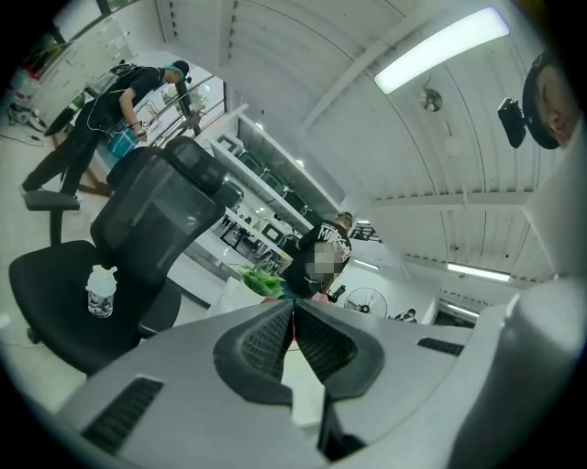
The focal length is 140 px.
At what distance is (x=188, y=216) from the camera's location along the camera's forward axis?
558 millimetres

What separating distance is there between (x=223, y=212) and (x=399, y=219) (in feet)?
10.78

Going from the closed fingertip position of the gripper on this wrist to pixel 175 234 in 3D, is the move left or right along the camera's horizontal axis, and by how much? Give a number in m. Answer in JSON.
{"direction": "left", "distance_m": 0.540}

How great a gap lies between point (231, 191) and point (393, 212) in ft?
9.95

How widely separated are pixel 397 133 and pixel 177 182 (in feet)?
7.50

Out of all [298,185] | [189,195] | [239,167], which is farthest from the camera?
[298,185]

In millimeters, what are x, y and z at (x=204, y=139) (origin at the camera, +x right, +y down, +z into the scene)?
(-887, -917, 1094)

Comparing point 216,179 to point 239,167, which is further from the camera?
point 239,167

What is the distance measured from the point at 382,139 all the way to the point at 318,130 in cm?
109.3

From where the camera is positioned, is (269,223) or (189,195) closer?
(189,195)

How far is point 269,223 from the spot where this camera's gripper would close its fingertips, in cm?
149.2

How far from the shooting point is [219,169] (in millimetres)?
618

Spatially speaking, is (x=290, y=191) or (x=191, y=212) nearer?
(x=191, y=212)

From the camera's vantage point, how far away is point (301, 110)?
1.88 metres

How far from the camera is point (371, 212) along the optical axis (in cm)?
284.6

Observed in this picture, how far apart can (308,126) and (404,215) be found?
2.49 metres

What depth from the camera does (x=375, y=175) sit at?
2155mm

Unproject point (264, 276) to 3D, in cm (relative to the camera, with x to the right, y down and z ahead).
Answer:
(-9.7, 15.2, 45.2)

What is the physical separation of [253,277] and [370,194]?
2977 millimetres

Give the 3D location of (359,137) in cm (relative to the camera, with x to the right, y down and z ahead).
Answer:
(101.2, -142.3, 175.2)

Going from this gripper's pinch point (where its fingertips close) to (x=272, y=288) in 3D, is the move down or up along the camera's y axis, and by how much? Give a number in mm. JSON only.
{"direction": "down", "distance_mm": 139}

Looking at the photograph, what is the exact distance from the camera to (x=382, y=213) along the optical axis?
2.87 m

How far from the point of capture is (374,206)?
8.546 ft

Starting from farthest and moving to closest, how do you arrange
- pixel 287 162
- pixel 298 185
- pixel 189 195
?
pixel 298 185
pixel 287 162
pixel 189 195

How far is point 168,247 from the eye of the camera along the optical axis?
496mm

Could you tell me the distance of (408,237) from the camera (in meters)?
2.80

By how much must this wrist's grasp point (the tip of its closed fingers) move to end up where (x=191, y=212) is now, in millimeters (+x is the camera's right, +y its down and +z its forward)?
(-487, -140, 455)
